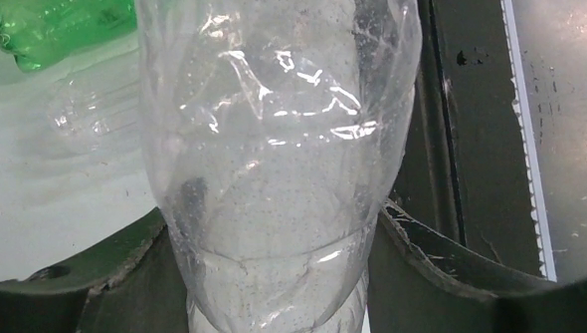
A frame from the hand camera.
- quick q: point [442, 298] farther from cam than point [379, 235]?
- No.
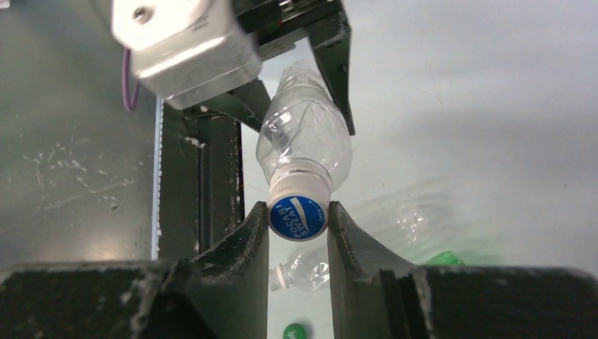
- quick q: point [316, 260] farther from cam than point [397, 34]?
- No.
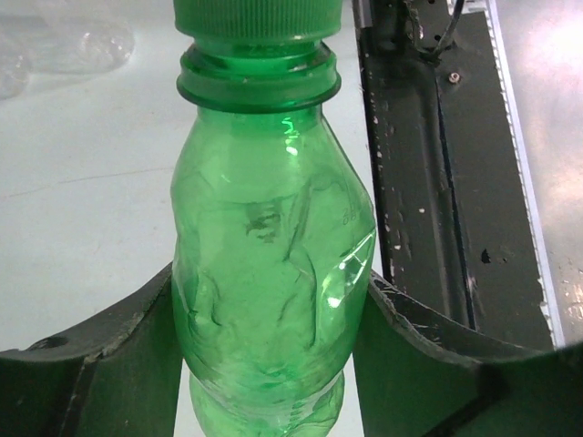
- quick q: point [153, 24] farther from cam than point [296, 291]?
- Yes.
